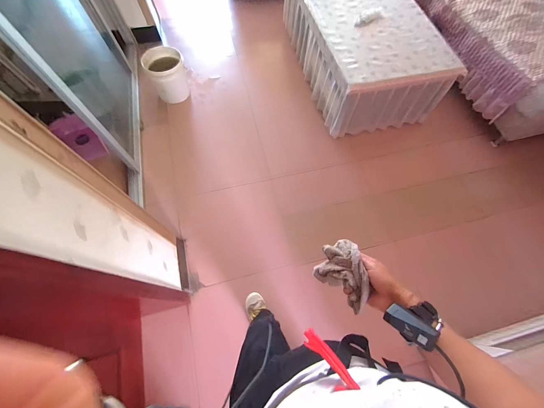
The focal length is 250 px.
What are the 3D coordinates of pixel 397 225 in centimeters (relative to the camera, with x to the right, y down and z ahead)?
(88.3, 15.4, 174.0)

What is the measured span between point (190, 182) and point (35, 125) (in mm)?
1048

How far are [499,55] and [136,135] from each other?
93.10 inches

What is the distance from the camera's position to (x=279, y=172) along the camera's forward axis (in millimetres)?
1670

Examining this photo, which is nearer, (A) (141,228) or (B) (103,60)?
(A) (141,228)

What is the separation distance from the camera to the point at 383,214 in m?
1.718

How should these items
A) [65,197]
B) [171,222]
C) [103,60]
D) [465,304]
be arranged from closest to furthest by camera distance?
[65,197]
[171,222]
[465,304]
[103,60]

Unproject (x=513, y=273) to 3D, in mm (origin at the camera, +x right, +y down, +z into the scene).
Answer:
(1475, 426, 1500)

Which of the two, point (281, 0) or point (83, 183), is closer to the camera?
point (83, 183)

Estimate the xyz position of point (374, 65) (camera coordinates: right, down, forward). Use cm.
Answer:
(58.1, -78.4, 140.9)

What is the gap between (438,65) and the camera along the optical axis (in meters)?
1.380

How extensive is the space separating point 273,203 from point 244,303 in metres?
0.585

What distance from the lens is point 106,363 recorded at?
2.995 feet

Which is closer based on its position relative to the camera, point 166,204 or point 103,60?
point 166,204

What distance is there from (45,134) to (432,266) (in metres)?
2.039

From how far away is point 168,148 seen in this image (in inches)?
66.11

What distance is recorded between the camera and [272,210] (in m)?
1.473

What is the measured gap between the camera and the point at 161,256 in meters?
1.077

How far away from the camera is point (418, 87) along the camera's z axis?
1.467m

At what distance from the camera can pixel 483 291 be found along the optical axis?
1569mm

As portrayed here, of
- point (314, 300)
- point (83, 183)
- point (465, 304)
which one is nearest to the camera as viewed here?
point (83, 183)

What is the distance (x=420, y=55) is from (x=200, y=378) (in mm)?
2116

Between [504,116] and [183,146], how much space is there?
207.8cm
